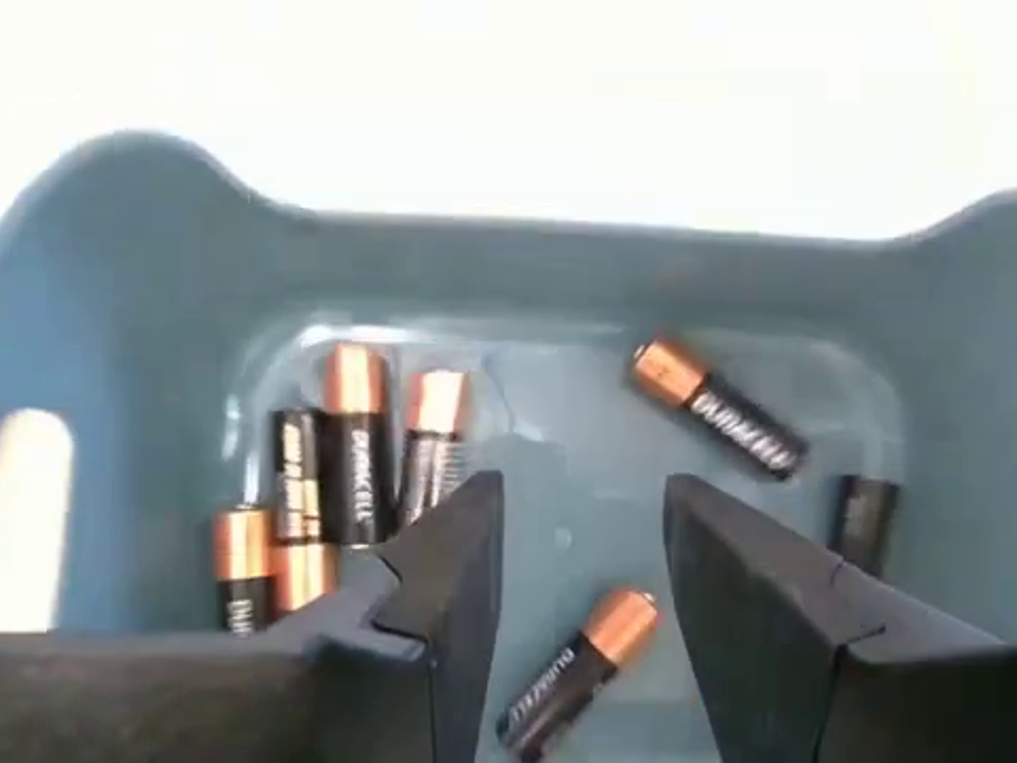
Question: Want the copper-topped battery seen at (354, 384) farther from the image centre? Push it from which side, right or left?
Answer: right

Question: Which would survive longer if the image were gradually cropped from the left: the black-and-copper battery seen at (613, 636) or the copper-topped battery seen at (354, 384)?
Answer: the black-and-copper battery

